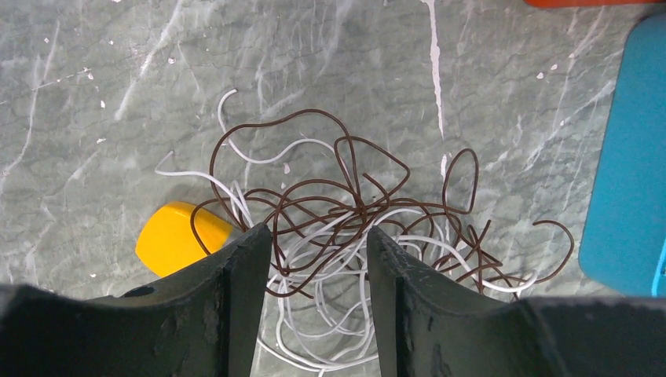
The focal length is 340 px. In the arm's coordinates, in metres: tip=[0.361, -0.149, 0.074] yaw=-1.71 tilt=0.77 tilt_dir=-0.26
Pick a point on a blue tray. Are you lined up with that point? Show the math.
Blue tray: pixel (623, 247)
Going straight down, the gripper lands at: (310, 204)
Error right in the image ≈ 0.194 m
Error up in the image ≈ -0.024 m
Image right, in the arm's axes = (cos(yaw), sin(yaw)) = (cos(-1.71), sin(-1.71)) = (-0.139, -0.990)
Image up, in the arm's axes = (-sin(yaw), cos(yaw)) = (0.990, -0.139)
Move = error right × image right + error up × image up = 0.194 × (-0.139, -0.990) + (-0.024) × (0.990, -0.139) = (-0.051, -0.189) m
New position = tip + move = (0.361, -0.149) + (-0.051, -0.189) = (0.310, -0.338) m
Length of the move = √((-0.051)² + (-0.189)²) = 0.196 m
Lined up (within 0.02 m)? 0.196 ≥ 0.02, so no
